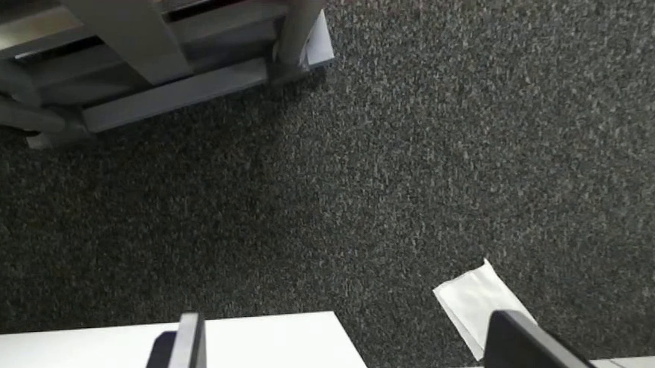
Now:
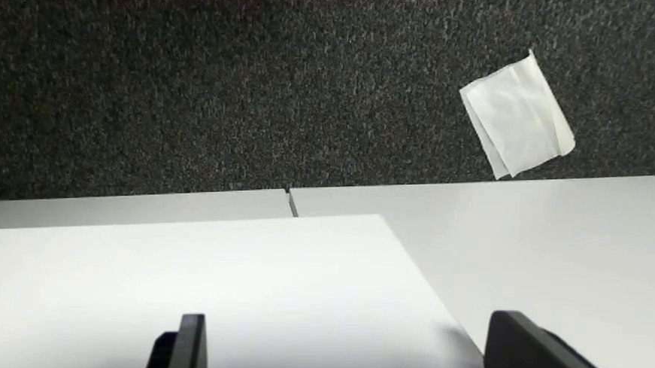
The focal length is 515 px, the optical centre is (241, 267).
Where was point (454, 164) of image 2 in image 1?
[438, 348]
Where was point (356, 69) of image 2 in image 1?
[346, 277]
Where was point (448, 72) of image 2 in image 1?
[421, 277]
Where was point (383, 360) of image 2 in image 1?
out of view
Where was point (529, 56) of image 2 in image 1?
[485, 263]
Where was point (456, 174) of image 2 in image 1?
[441, 357]
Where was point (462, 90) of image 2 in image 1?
[434, 290]
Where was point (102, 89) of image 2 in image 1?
[143, 298]
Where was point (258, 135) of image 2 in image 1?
hidden
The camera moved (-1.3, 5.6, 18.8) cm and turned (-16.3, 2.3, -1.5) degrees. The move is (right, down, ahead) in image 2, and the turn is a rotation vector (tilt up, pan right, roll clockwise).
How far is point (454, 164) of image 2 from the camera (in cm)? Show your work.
Same point in image 1: (438, 348)
Lens distortion: small
Corrected for the turn = (438, 348) rotated by (16.3, -2.3, 1.5) degrees = (413, 205)
Shift in x = 413 - 454 = -41 px
Pixels from centre = 413 - 241 = 172 px
Depth = (focal length * move right - pixels from centre * move ahead) / shift = (515 * (-1.3) - 172 * 18.8) / (-41) = (-669.5 - 3233.6) / (-41) = -3903.1 / (-41) = 95.2 cm
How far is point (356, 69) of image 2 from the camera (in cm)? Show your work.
Same point in image 1: (346, 277)
Lens distortion: small
Corrected for the turn = (346, 277) rotated by (16.3, -2.3, 1.5) degrees = (329, 130)
Shift in y = 130 - 69 = 61 px
Pixels from centre = 130 - 267 = -137 px
Depth = (focal length * move down - pixels from centre * move ahead) / shift = (515 * 5.6 - (-137) * 18.8) / 61 = (2884 - (-2575.6)) / 61 = 5459.6 / 61 = 89.5 cm
